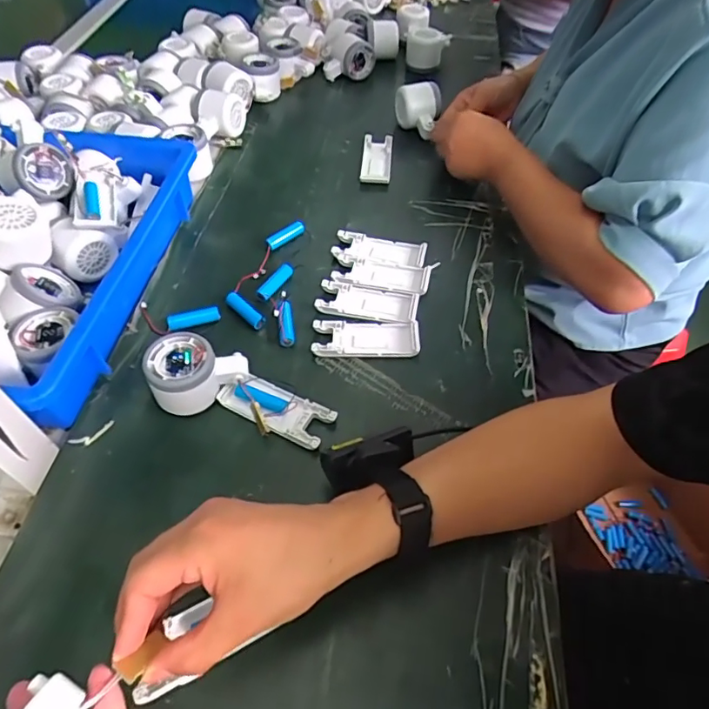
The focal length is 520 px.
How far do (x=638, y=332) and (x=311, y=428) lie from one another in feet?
1.63

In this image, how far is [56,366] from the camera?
41.3cm

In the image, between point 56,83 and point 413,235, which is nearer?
point 413,235

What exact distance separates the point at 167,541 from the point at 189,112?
2.017 ft

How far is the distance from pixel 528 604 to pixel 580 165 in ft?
1.42

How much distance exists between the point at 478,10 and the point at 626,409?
95.7cm

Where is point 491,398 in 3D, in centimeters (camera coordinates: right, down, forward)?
(12.7, 4.1, 47.9)

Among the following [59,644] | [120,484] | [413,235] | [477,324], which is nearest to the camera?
[59,644]

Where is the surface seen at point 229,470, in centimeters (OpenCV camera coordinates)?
(-10.5, 9.7, 43.9)

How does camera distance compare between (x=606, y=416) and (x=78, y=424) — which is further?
(x=78, y=424)

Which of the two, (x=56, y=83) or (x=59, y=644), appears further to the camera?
(x=56, y=83)

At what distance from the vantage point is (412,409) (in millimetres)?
474

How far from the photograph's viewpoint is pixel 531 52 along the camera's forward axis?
1.21 m

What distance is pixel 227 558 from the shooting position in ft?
0.96

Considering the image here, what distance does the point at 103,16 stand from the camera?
4.546ft

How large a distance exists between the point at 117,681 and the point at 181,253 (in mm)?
430

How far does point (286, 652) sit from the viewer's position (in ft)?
1.18

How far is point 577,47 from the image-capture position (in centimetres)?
58.9

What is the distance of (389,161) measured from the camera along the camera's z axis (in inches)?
27.68

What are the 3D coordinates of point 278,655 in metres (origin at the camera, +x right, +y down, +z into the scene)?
(-0.051, 0.204, 0.358)

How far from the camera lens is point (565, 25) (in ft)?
2.14

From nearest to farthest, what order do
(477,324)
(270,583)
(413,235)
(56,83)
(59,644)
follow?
(270,583) < (59,644) < (477,324) < (413,235) < (56,83)

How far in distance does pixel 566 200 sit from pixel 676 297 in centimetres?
25.8
